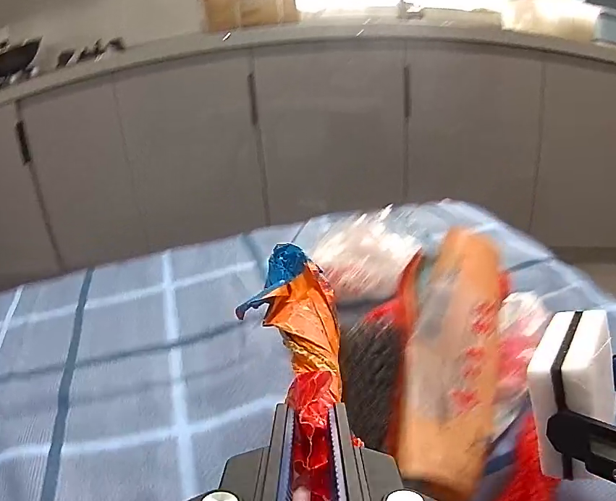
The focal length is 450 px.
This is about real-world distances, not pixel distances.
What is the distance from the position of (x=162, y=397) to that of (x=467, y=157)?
1.167m

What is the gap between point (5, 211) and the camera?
54.21 inches

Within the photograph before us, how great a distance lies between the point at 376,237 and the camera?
0.423 m

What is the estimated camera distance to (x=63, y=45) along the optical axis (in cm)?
161.5

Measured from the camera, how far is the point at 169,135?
1264mm

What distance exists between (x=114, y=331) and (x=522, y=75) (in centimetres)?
123.3

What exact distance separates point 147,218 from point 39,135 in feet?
1.592

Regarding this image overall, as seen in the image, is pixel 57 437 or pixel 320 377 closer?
pixel 320 377

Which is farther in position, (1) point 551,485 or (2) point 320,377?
(1) point 551,485

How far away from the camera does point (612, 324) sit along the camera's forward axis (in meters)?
0.356

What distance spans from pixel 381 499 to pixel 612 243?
1667mm

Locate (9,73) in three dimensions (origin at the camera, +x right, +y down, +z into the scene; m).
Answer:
(-1.133, -0.725, 1.346)

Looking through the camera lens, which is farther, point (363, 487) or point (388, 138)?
point (388, 138)

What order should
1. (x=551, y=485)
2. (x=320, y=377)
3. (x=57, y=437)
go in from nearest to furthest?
(x=320, y=377) → (x=551, y=485) → (x=57, y=437)

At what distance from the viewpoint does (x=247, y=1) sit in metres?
1.446

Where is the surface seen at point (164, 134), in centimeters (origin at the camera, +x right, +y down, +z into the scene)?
(-42.5, -35.7, 126.6)

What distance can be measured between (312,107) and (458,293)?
3.469 feet

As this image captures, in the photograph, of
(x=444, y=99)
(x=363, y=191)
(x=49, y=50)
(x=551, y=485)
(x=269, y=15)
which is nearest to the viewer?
(x=551, y=485)

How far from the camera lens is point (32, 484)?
0.241m

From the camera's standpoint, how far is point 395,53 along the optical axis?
44.51 inches

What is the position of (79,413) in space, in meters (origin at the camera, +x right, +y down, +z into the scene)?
(-0.185, 0.126, 0.309)

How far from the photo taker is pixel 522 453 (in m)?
0.225

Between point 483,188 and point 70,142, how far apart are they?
4.296 ft
